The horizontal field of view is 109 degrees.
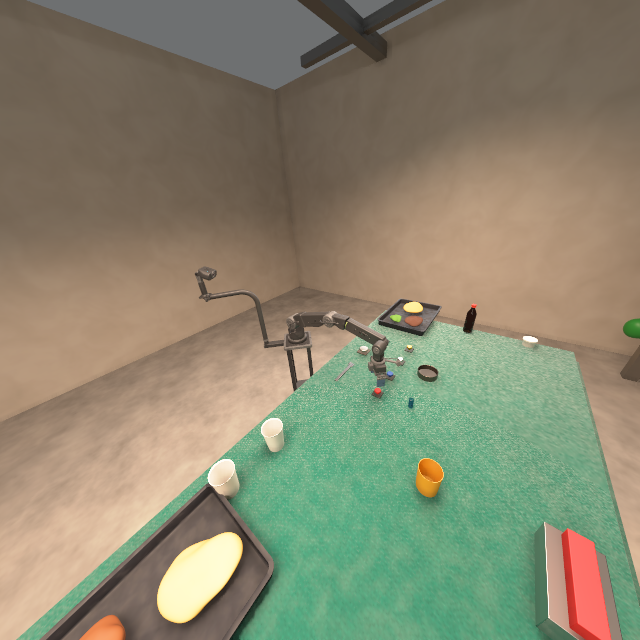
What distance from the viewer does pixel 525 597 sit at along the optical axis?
59.2 centimetres

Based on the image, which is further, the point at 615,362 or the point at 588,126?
the point at 615,362

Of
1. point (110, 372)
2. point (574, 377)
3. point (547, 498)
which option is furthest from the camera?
point (110, 372)

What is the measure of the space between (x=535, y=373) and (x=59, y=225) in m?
4.20

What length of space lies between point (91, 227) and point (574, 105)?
4902mm

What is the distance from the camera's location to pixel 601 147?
203.4 cm

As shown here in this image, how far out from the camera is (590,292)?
2441 mm

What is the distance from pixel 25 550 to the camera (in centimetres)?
138.1

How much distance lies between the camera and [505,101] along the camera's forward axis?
2.27 meters

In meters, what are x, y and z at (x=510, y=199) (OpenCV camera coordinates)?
(2.135, -1.350, 2.530)

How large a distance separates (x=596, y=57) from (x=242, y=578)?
4054 millimetres

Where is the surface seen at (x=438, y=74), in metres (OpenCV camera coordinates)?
(1.302, -2.696, 2.480)

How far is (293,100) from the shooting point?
3594 millimetres

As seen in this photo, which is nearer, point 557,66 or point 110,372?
point 557,66

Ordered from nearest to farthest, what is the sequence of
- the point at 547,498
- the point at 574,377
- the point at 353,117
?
the point at 547,498
the point at 574,377
the point at 353,117

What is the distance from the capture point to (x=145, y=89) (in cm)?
254.6

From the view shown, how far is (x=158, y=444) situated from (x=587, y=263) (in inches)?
178.64

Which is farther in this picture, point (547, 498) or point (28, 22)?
point (28, 22)

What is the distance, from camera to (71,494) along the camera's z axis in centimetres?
164.4

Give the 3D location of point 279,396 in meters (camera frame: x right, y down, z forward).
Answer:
(-0.417, 0.788, 2.325)

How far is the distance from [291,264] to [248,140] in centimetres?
218.2

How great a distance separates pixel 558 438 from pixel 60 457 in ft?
11.17

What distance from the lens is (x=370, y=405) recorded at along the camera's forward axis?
1172 mm
